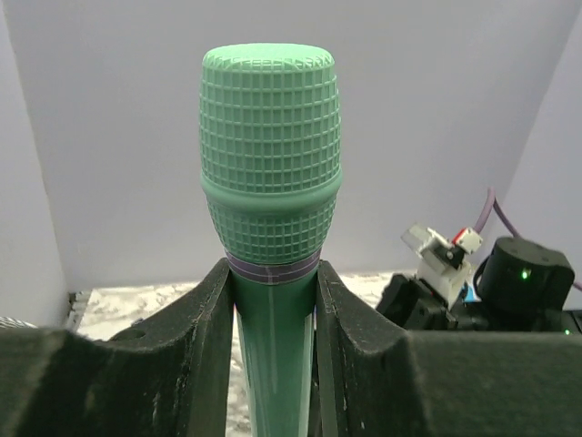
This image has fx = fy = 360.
Depth to point 538,290, please. [millimeters]
~339 mm
What's the straight distance from point 219,326 over to point 524,17, in millimeters?
~1049 mm
Which is nearer in depth, point 59,190 or point 333,330?
point 333,330
Which is the closer of the two, point 219,326 or point 470,179?
point 219,326
